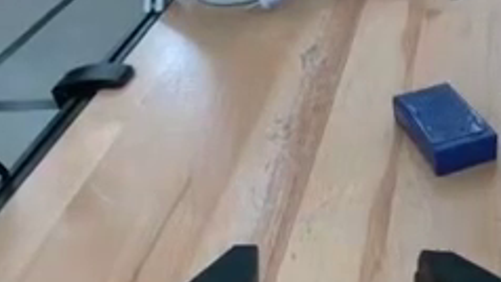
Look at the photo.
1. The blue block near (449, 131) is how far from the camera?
Looks like 356 millimetres.
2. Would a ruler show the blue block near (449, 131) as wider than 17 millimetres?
Yes
